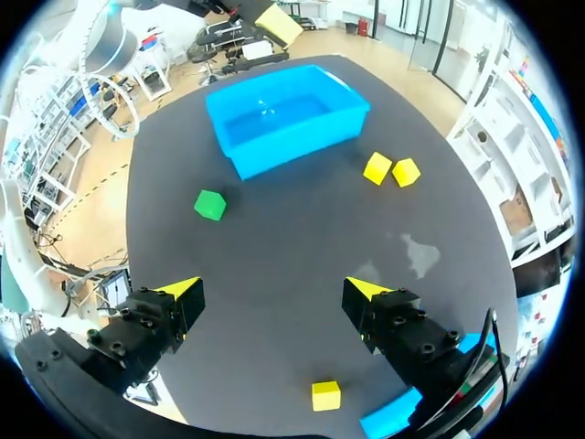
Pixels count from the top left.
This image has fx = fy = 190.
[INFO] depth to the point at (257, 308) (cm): 21.3
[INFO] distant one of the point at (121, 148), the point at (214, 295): point at (121, 148)
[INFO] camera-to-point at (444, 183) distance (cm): 24.4
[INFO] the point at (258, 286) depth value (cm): 22.4
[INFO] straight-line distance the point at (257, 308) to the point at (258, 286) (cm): 2.8
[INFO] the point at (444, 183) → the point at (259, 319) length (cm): 36.2
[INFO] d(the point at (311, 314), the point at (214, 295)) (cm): 12.4
